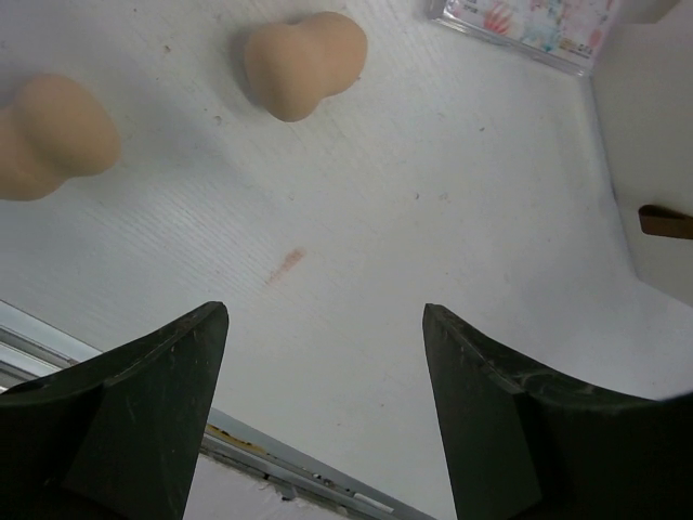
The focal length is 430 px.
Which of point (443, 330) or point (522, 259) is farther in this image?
point (522, 259)

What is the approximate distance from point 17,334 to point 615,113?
37.0cm

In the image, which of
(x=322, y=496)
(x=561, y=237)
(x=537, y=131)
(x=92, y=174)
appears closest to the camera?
(x=92, y=174)

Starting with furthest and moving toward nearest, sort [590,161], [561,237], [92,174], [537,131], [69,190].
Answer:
[561,237]
[590,161]
[537,131]
[69,190]
[92,174]

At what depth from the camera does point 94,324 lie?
8.67 inches

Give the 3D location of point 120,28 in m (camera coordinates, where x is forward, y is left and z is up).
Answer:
(0.168, 0.087, 0.094)

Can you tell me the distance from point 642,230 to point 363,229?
21.9 cm

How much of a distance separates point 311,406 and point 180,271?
0.146 meters

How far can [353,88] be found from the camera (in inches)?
8.46

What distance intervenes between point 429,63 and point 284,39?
0.092 metres

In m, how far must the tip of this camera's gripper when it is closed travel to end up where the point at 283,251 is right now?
0.100

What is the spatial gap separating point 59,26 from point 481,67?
20.2 cm

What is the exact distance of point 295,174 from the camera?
22.4 cm

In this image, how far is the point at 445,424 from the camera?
119 millimetres

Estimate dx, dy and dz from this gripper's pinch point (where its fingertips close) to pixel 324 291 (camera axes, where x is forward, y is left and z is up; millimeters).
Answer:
(117, 3, -1)

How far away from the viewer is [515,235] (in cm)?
30.9

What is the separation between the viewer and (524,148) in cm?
27.5

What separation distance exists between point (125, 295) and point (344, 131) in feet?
0.469

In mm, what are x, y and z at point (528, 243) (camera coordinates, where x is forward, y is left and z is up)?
(318, -143, 16)

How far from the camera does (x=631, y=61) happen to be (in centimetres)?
24.2

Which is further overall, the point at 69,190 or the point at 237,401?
the point at 237,401

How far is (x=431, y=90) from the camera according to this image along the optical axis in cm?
23.1

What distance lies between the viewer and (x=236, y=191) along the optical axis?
8.53 inches

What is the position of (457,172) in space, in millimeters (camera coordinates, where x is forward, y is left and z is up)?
(263, -74, 57)

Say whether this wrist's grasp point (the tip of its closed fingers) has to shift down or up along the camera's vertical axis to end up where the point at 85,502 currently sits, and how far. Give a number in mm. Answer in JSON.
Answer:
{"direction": "down", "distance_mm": 24}

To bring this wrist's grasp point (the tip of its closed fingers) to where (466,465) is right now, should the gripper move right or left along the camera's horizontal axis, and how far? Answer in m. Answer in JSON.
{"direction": "right", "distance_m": 0.036}
